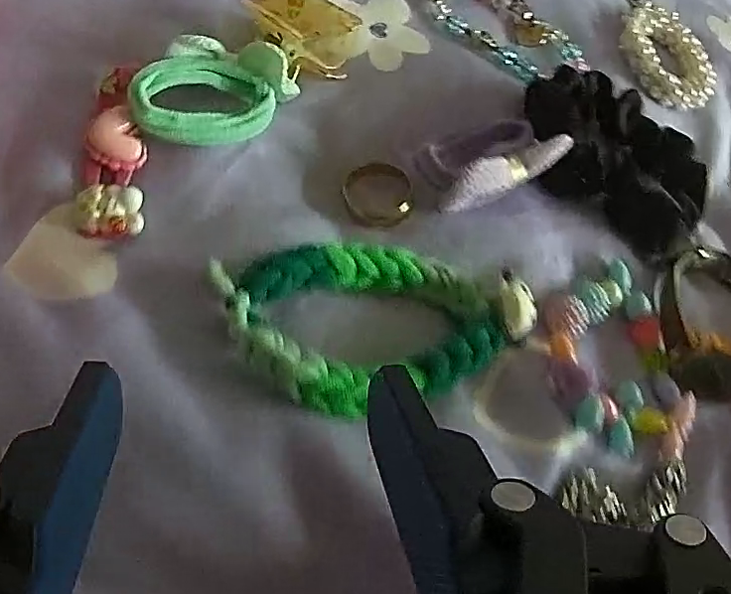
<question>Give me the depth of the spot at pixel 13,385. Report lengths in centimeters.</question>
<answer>Its depth is about 13.2 centimeters.</answer>
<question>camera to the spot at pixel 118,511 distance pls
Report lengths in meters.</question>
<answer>The depth is 0.129 meters.</answer>
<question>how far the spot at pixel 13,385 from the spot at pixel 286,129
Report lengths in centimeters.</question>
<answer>Just about 11.6 centimeters.</answer>
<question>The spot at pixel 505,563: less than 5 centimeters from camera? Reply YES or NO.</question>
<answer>NO</answer>
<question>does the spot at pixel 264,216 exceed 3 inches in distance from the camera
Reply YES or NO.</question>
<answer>YES</answer>
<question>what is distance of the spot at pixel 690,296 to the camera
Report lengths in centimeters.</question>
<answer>Roughly 21.0 centimeters from the viewpoint.</answer>
